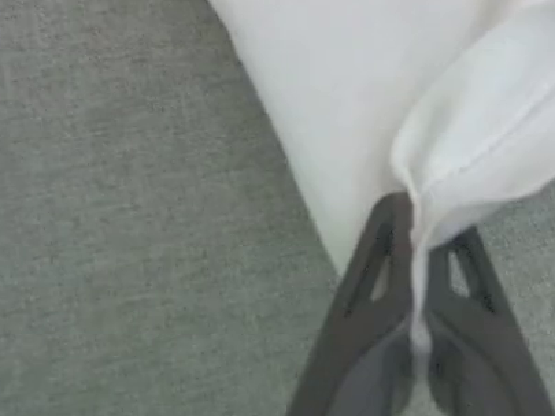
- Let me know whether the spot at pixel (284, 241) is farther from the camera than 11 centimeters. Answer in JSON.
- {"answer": true}
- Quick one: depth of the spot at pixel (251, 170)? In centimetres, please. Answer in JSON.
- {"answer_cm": 15.4}
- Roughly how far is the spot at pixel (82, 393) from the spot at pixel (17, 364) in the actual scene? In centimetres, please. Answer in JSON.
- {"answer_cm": 1.4}
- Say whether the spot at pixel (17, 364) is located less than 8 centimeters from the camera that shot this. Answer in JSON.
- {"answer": false}
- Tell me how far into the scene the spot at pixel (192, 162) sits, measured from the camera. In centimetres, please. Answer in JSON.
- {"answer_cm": 15.4}
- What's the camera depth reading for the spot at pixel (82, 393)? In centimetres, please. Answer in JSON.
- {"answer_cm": 14.7}
